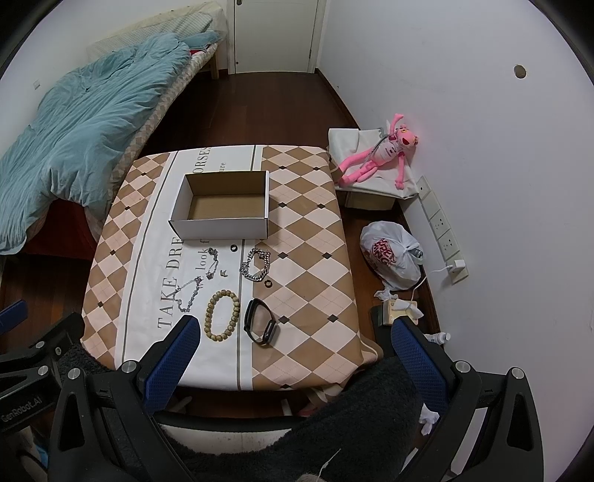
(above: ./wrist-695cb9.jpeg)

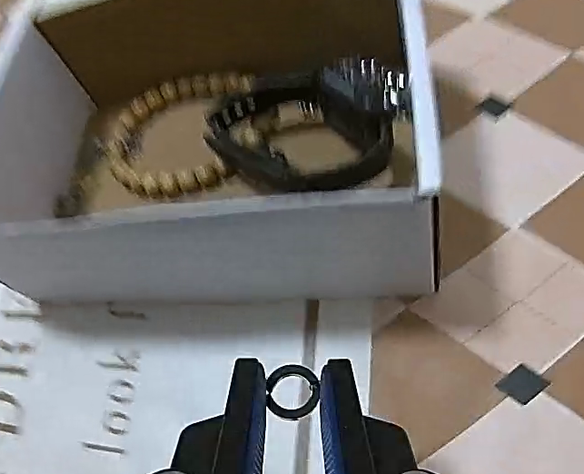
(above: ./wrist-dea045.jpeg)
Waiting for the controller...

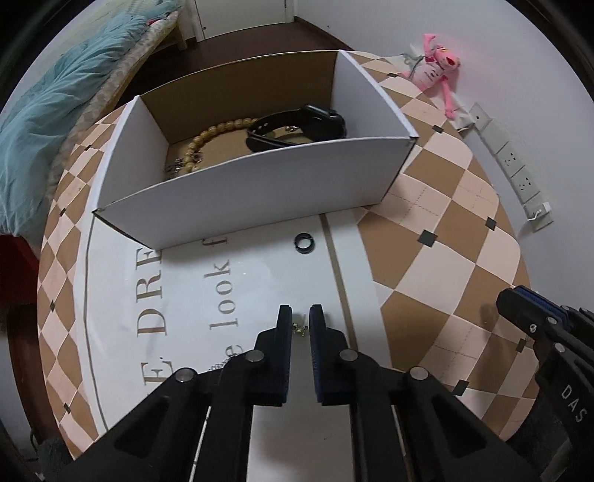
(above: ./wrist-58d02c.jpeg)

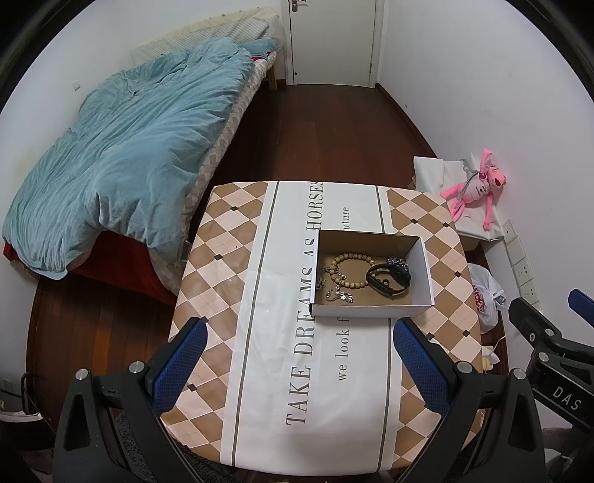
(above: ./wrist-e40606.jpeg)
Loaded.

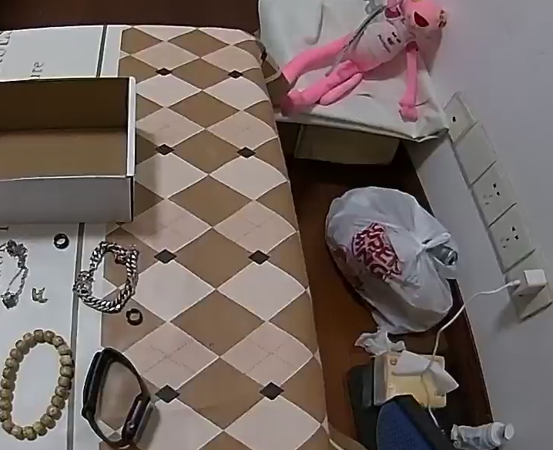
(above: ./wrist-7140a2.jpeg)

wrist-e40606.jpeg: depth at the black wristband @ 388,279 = 37.4 centimetres.
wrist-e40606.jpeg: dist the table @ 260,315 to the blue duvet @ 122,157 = 44.1 centimetres.
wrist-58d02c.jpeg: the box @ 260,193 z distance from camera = 11.8 centimetres.
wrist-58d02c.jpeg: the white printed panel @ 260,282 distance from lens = 14.4 centimetres.
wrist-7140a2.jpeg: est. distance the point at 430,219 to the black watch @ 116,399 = 68.9 centimetres.
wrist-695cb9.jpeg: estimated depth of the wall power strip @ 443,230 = 70.8 centimetres.
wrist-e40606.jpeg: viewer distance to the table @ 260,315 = 35.3 centimetres.
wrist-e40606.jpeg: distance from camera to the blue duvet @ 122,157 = 35.1 centimetres.
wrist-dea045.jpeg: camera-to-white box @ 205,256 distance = 17.6 centimetres.
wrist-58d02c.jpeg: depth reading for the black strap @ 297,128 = 18.3 centimetres.
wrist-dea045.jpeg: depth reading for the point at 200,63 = 25.8 centimetres.
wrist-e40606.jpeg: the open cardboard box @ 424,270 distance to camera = 31.5 centimetres.
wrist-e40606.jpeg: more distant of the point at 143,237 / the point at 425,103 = The point at 425,103.
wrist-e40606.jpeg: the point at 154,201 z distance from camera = 37.0 centimetres.
